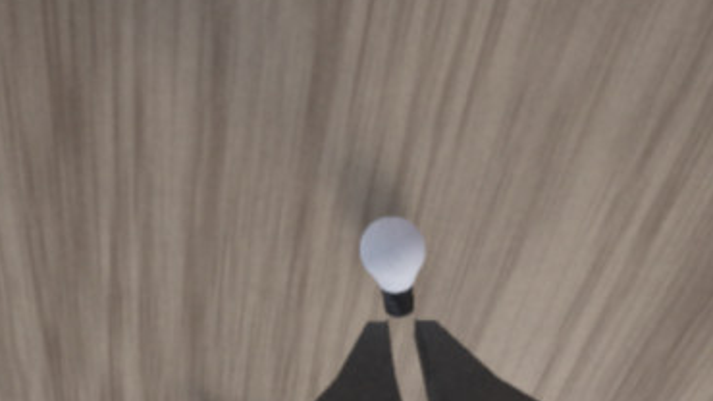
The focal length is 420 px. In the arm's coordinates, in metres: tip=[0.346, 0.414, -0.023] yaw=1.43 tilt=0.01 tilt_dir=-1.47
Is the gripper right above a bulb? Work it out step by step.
Bulb: at (394, 261)
Going straight down, the gripper lands at: (394, 290)
Gap right in the picture ≈ -0.002 m
Gap up in the picture ≈ 0.015 m
Picture right, in the arm's axes = (cos(yaw), sin(yaw)) = (cos(1.43), sin(1.43)) = (0.140, 0.990)
Picture up, in the arm's axes = (-sin(yaw), cos(yaw)) = (-0.990, 0.140)
Move = gap right × picture right + gap up × picture up = -0.002 × (0.140, 0.990) + 0.015 × (-0.990, 0.140) = (-0.015, 0.000) m
New position = tip + move = (0.346, 0.414) + (-0.015, 0.000) = (0.331, 0.414) m
Length of the move = √((-0.015)² + 0.000²) = 0.015 m
Lined up (within 0.02 m)? 0.015 < 0.02, so yes
